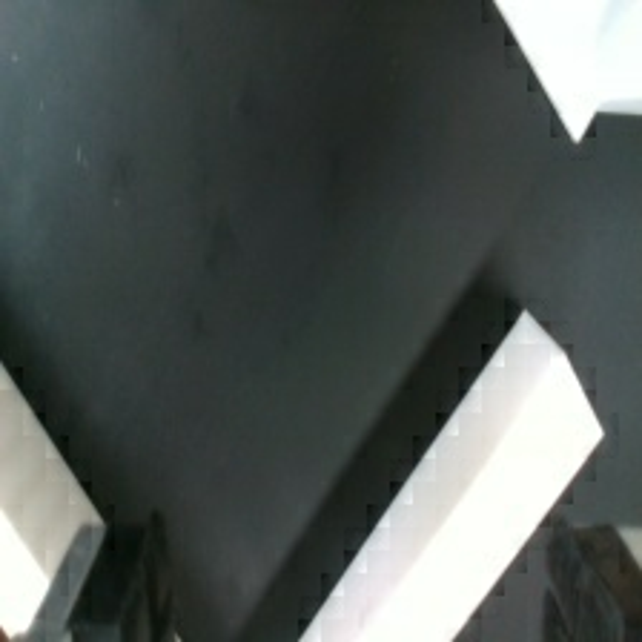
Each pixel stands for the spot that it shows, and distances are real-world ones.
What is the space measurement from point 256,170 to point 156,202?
0.037 meters

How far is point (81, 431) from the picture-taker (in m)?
0.176

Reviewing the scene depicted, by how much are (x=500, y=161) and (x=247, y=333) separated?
9.7cm

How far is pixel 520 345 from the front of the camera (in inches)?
6.20

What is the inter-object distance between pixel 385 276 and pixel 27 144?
131mm

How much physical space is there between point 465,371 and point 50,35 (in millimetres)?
162

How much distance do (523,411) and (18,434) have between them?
175mm

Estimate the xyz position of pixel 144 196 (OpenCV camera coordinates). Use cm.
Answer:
(-6.5, -2.4, 16.3)

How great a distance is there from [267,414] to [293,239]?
0.130 ft

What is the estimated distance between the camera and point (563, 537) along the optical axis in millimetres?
82

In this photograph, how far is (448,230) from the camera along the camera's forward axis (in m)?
0.163

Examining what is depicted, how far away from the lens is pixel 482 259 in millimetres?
165

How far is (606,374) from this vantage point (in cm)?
17.0

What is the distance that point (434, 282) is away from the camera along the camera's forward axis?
166mm

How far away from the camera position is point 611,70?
0.499 ft

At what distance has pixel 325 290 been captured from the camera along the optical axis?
167 millimetres

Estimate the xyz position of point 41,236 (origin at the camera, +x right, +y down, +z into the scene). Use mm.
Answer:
(-103, -16, 165)

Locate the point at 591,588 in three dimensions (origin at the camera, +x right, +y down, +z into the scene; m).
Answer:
(0.043, 0.025, 0.074)

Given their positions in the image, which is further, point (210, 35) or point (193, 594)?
point (193, 594)
